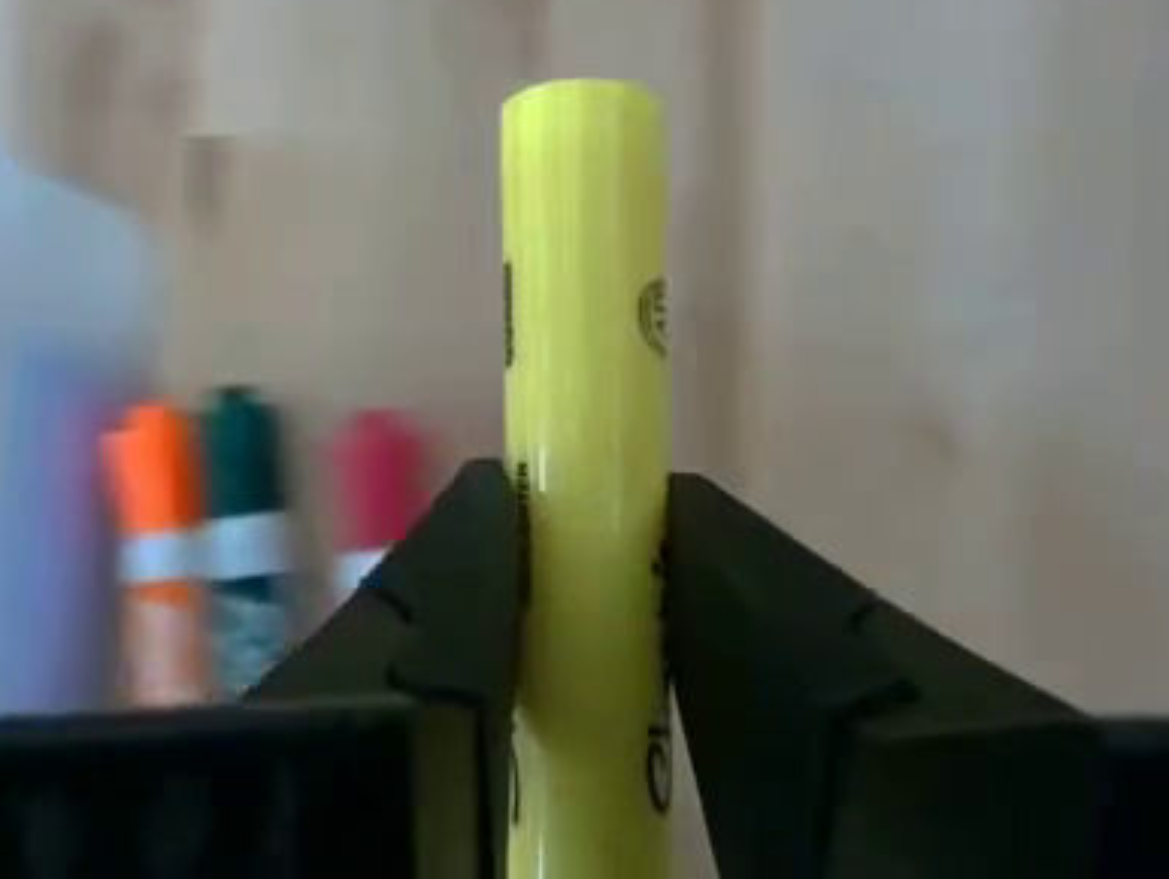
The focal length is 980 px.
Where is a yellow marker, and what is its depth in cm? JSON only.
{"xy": [586, 389], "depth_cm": 10.2}
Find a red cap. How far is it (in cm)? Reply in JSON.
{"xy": [377, 450], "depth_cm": 20.0}
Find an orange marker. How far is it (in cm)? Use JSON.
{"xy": [149, 444], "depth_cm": 21.6}
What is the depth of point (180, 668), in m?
0.21
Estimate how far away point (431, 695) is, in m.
0.06
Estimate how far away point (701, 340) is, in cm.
19.5
